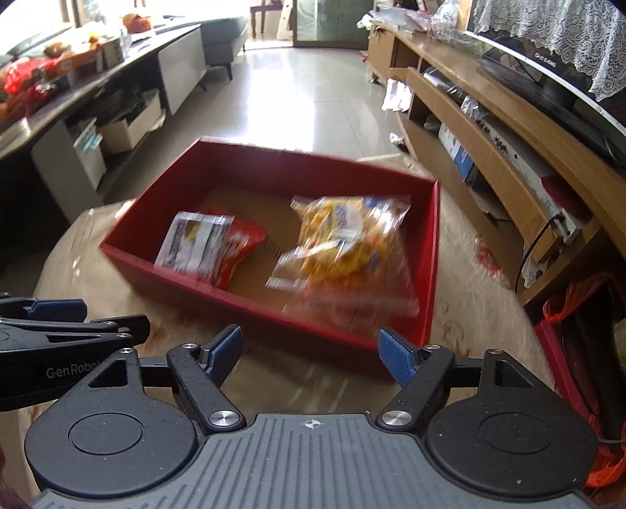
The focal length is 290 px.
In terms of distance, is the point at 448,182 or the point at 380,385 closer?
the point at 380,385

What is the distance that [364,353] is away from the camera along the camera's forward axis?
17.9cm

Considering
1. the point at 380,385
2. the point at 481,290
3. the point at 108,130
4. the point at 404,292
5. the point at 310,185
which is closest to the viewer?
the point at 404,292

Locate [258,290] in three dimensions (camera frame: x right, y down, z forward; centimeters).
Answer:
(-5.0, 2.4, 26.7)

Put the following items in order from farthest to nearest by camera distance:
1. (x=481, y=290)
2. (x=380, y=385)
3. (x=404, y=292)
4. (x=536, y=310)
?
(x=536, y=310)
(x=481, y=290)
(x=380, y=385)
(x=404, y=292)

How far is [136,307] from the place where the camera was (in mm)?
253

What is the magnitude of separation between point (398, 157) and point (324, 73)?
1.452m

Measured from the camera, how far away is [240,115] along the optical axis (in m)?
1.069

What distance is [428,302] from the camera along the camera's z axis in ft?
0.609

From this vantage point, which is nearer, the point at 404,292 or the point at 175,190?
the point at 404,292

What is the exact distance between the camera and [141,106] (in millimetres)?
713

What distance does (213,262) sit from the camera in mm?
240

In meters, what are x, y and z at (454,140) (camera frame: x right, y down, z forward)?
(0.372, -0.327, 0.657)

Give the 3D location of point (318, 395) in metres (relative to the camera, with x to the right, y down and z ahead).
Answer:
(0.005, 0.103, 0.215)

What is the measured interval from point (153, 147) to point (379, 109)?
958 millimetres

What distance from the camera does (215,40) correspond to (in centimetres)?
113.6

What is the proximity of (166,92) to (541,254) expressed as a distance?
113.7cm

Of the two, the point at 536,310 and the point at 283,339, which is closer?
the point at 283,339

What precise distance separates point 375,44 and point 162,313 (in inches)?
59.37

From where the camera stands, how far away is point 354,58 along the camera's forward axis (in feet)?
5.765

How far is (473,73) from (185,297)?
0.692 meters

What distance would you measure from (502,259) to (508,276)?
41mm

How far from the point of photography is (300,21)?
1.834m
